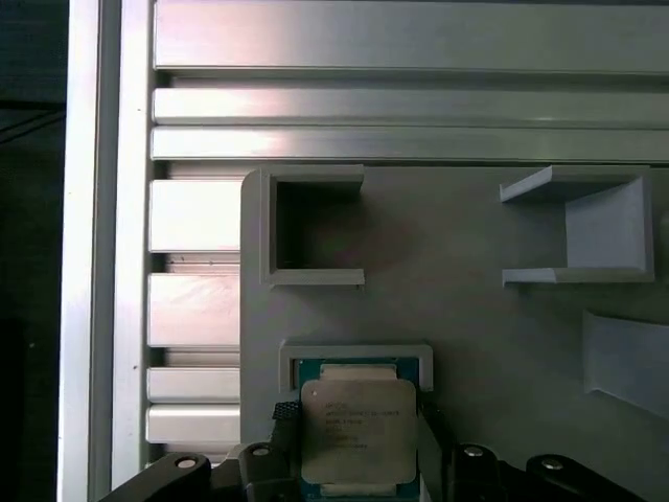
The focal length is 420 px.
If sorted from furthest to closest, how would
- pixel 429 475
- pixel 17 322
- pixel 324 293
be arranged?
pixel 17 322 → pixel 324 293 → pixel 429 475

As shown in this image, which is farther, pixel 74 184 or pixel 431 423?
pixel 74 184

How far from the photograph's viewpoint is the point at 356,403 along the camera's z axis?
15.1 centimetres

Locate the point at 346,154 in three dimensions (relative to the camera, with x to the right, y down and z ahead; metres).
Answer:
(0.006, -0.043, 0.178)

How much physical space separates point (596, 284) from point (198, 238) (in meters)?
0.168

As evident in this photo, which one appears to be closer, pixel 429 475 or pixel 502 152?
pixel 429 475

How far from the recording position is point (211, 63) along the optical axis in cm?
17.9

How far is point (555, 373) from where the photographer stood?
0.169 meters

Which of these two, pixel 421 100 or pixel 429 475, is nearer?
pixel 429 475

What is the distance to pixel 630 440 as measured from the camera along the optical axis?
169 millimetres

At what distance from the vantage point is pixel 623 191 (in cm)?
13.8

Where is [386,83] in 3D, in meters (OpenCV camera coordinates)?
(0.024, -0.076, 0.182)

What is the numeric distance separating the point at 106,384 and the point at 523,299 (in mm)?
179

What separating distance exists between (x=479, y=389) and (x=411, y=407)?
36mm

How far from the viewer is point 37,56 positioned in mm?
1052

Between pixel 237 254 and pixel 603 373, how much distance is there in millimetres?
156

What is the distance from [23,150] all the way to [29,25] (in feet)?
1.069

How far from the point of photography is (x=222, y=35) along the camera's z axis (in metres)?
0.180

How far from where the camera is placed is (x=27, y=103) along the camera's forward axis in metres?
0.884

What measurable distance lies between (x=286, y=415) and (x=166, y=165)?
116 millimetres

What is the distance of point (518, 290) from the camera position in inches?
6.71

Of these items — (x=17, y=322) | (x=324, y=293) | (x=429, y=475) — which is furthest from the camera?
(x=17, y=322)

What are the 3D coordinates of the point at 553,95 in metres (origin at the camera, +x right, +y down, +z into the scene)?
(0.097, -0.070, 0.181)
